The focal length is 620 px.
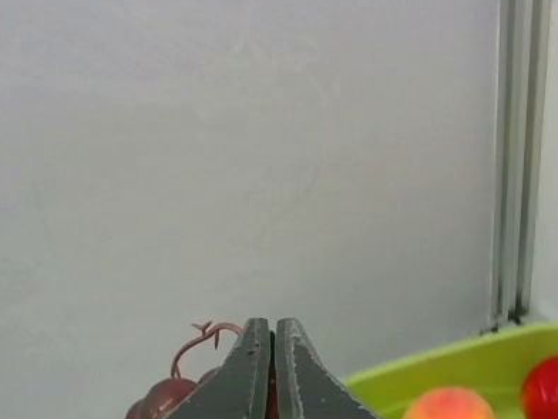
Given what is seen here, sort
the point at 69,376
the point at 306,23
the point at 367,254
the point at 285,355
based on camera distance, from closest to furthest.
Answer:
1. the point at 285,355
2. the point at 306,23
3. the point at 69,376
4. the point at 367,254

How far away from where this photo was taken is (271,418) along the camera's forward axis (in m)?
0.090

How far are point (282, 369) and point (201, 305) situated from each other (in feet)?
1.478

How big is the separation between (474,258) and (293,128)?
262 millimetres

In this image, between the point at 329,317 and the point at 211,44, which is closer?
the point at 211,44

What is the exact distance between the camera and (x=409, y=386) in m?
0.495

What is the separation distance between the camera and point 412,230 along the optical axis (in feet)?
1.975

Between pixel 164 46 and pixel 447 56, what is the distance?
24.5 cm

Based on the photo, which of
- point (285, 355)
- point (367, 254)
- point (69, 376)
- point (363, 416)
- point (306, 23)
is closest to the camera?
point (363, 416)

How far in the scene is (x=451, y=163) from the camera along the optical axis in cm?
58.8

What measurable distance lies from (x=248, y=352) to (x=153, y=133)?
0.381 meters

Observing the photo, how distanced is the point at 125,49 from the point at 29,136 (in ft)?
0.304

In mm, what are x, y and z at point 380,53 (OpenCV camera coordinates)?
(84, -128, 519)

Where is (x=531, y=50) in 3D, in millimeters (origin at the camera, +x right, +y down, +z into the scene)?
(222, -138, 550)

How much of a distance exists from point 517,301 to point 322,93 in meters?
0.335

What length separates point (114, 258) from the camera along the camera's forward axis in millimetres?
502

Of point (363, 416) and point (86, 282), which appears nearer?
point (363, 416)

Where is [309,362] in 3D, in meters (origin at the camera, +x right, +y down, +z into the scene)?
(0.006, 0.028, 0.109)

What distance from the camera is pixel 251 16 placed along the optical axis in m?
0.469

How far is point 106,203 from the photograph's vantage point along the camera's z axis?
482mm

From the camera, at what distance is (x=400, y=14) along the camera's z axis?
1.683 feet

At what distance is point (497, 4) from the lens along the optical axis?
542 millimetres

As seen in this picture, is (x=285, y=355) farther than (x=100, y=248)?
No
